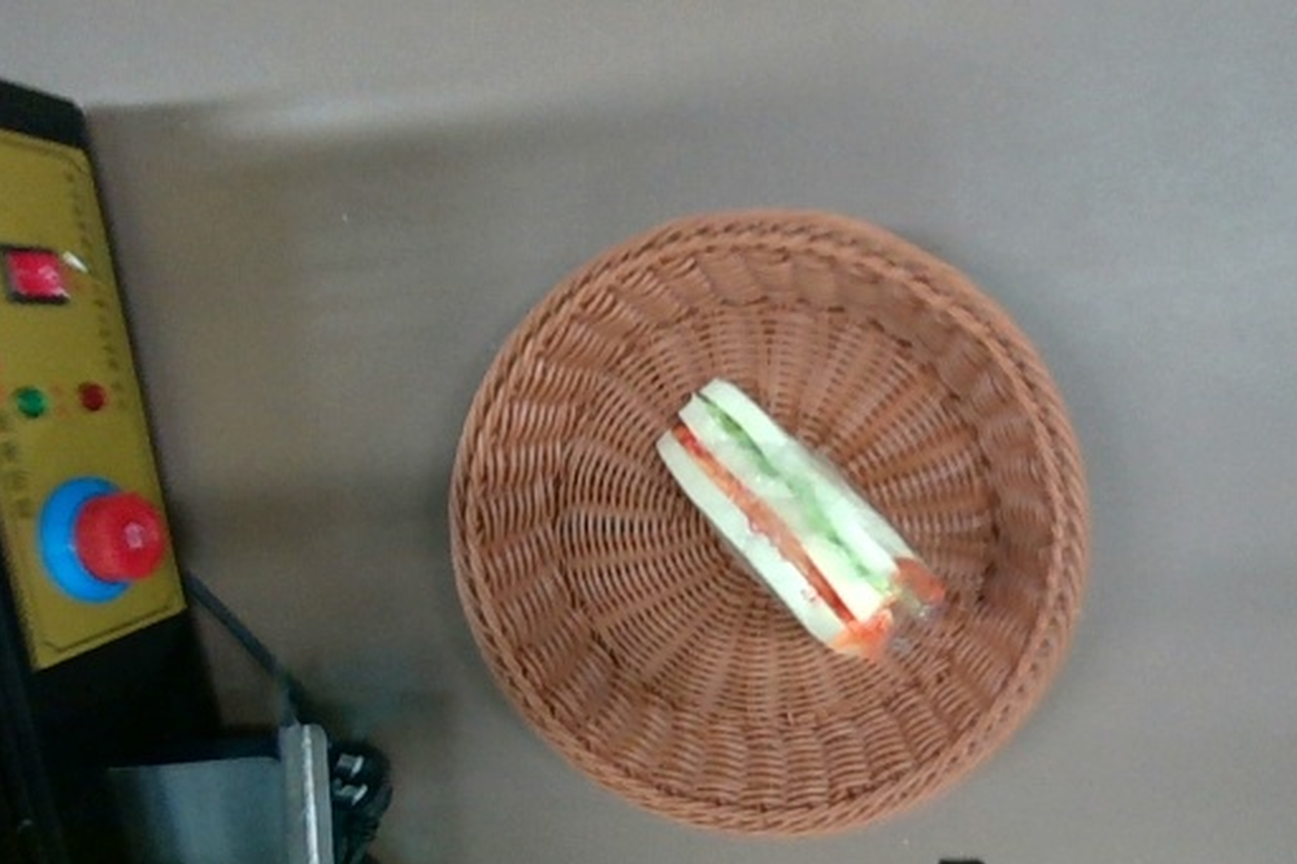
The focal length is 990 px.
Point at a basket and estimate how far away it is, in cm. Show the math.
Pixel: (563, 654)
Edge pixels: (452, 524), (1088, 524)
Span in the image = 1088 - 452 = 636 px
Physical span ~ 29.4 cm
Depth = focal length * physical span / span in the image = 990 * 29.4 / 636 = 45.8 cm
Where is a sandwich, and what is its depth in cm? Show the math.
Pixel: (794, 518)
Edge pixels: (747, 563), (839, 476)
Span in the image = sqrt((839 - 747)**2 + (563 - 476)**2) = 127 px
Physical span ~ 5.3 cm
Depth = focal length * physical span / span in the image = 990 * 5.3 / 127 = 41.3 cm
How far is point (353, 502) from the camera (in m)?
0.52
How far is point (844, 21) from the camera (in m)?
0.46
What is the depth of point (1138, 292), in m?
0.47
